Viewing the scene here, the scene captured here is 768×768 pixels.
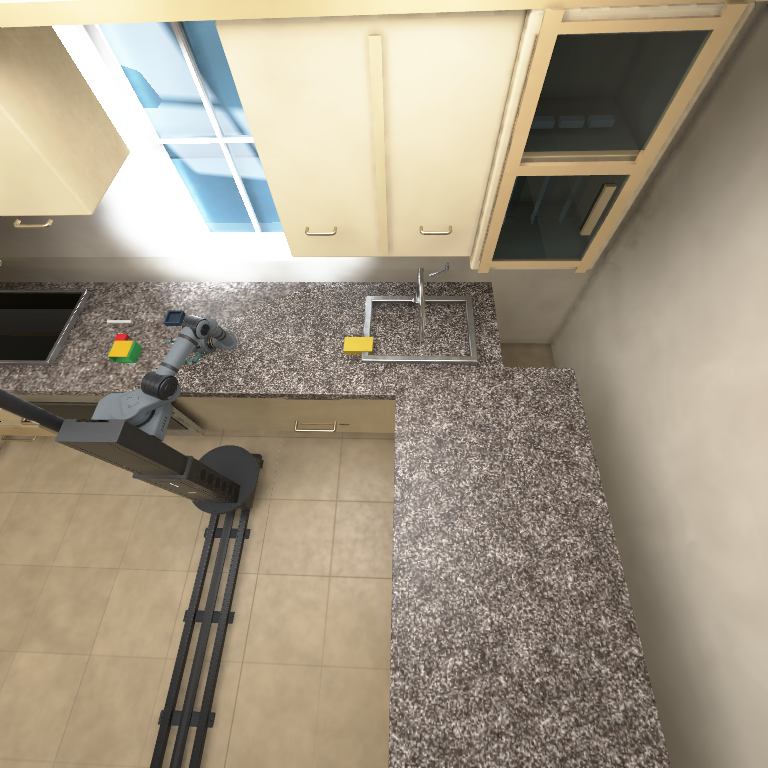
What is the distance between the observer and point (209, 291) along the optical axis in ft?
7.181

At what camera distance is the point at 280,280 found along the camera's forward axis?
8.131ft

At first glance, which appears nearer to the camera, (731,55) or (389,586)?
(731,55)

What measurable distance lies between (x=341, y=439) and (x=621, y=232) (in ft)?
7.094

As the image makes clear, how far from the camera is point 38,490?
2590 mm

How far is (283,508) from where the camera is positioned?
2.474m

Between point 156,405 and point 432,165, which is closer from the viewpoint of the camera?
point 432,165

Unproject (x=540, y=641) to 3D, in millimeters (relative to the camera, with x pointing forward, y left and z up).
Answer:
(1330, -567, -933)

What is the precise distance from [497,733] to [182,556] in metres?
2.021

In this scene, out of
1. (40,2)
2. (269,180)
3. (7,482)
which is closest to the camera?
(40,2)

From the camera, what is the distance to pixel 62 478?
2626 mm

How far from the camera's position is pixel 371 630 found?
6.996ft

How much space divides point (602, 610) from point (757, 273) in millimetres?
1318

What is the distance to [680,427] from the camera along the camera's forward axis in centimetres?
160.6

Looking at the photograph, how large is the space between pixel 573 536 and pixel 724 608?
56.8cm

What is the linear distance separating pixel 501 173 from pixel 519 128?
0.136 meters

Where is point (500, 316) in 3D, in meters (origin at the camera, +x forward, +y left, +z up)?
(2.737, -0.869, 0.503)

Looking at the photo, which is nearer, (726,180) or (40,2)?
(40,2)

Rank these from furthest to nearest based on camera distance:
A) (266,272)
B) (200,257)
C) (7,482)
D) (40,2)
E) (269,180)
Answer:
(7,482) → (266,272) → (200,257) → (269,180) → (40,2)

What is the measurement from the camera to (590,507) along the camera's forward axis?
1540 millimetres

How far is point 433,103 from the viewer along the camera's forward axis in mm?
984

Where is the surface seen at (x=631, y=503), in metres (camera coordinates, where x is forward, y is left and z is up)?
(1.939, -1.307, -0.631)

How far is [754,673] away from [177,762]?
2.580 meters
